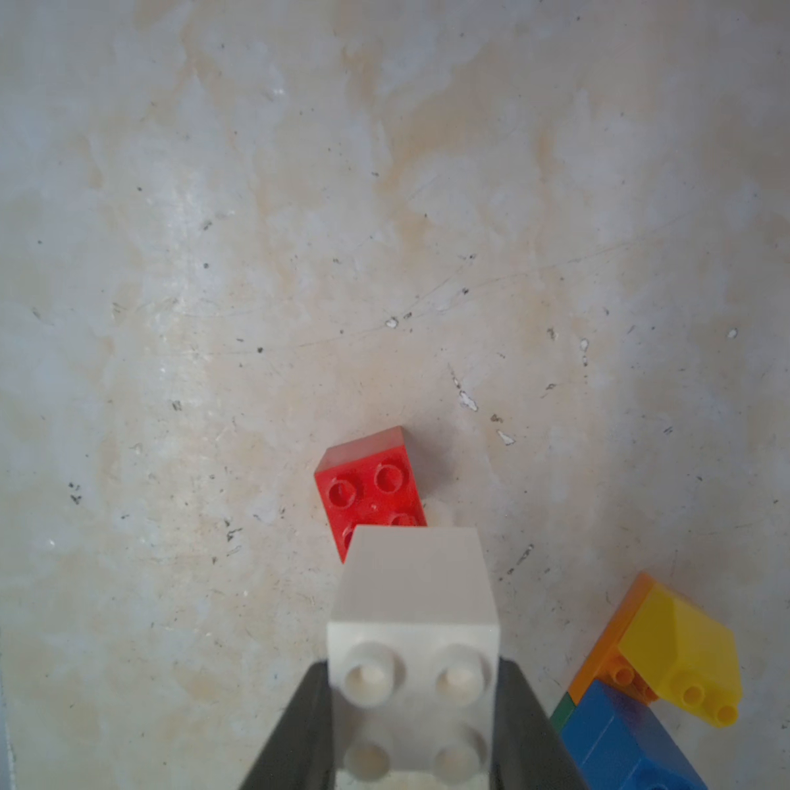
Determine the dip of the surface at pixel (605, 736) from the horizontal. 86°.
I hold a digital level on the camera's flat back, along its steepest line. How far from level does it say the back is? 7°.
